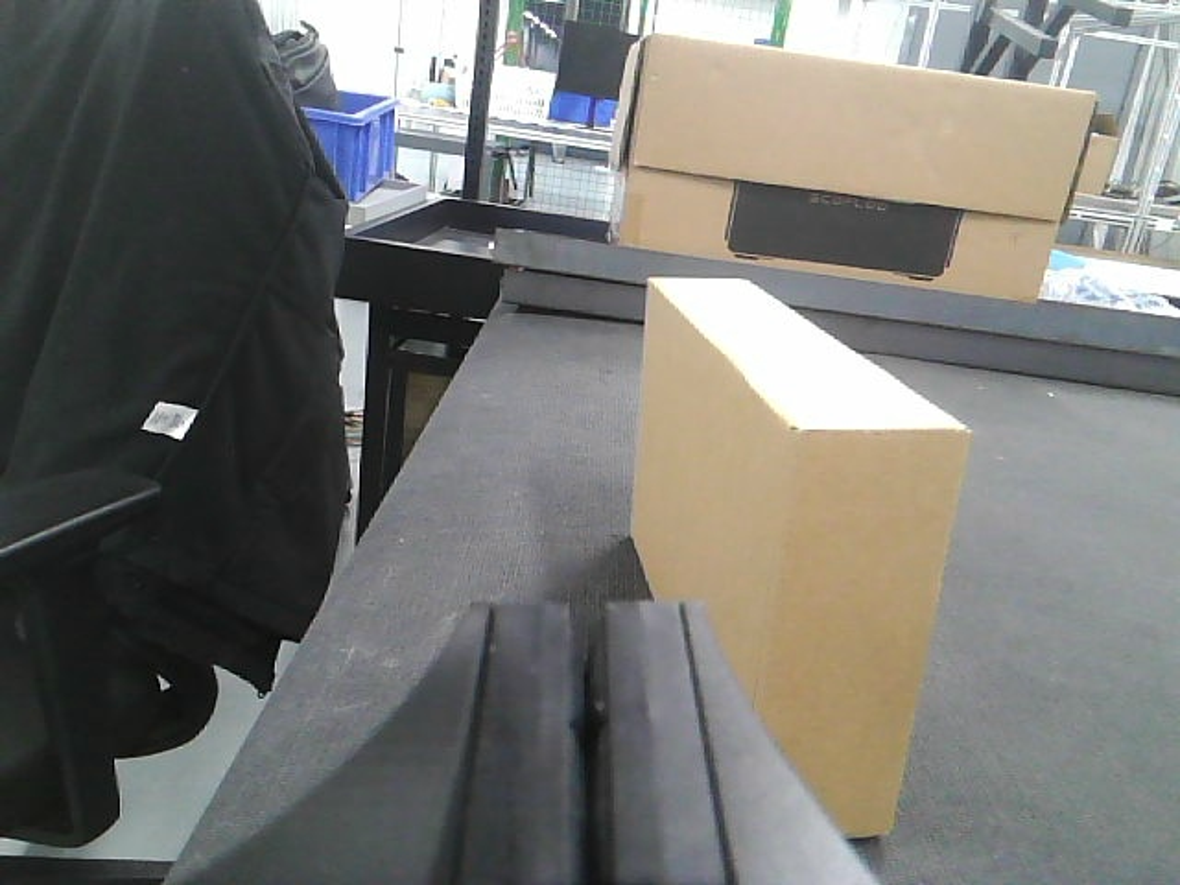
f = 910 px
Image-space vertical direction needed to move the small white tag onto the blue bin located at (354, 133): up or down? up
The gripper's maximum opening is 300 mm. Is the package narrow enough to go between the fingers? yes
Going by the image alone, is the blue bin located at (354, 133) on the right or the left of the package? left
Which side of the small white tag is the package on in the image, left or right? right
